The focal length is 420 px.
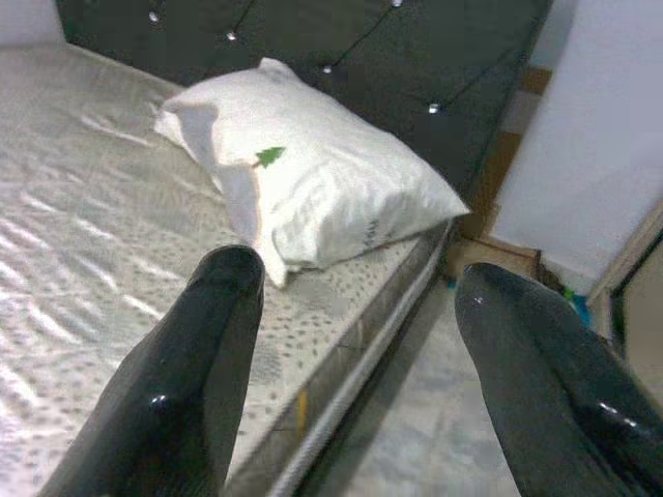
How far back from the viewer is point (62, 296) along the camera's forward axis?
1.717ft

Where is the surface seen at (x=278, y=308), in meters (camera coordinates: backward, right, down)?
(-0.575, -0.079, 0.082)

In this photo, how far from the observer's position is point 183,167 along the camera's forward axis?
836mm

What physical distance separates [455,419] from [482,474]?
0.379ft

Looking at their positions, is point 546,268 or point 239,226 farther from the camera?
point 546,268

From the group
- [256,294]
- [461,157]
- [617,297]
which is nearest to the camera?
[256,294]

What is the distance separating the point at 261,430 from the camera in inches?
17.19

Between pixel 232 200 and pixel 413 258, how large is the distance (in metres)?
0.327

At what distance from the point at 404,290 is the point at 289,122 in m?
0.344

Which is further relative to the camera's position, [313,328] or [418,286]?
[418,286]

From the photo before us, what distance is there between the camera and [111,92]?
3.495ft

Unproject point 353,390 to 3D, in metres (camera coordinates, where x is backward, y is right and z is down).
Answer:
(-0.619, 0.025, 0.210)

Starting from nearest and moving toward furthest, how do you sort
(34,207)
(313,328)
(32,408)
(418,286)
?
(32,408) < (313,328) < (34,207) < (418,286)

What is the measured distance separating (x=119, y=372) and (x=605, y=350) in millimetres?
78

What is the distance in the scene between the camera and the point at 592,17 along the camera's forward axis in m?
1.032

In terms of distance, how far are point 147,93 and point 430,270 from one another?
849 mm

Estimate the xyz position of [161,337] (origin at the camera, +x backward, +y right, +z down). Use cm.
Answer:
(-6.8, -2.8, 1.4)

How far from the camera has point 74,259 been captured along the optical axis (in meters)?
0.580

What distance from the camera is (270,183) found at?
63.6 cm

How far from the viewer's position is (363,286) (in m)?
0.646

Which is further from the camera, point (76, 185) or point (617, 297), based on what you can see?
point (617, 297)

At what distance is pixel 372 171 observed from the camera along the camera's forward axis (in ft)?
2.183

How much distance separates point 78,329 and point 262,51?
2.536ft
